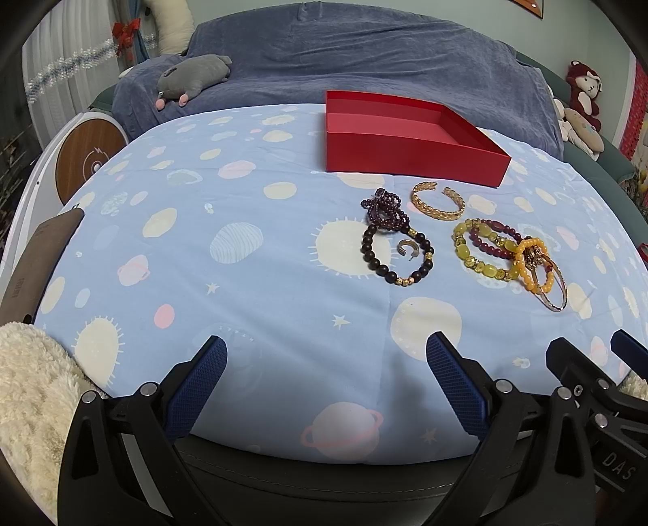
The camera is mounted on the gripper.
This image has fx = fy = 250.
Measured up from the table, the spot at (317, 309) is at 0 millimetres.
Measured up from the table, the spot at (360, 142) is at 39 millimetres.
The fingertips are 19 millimetres off the table.
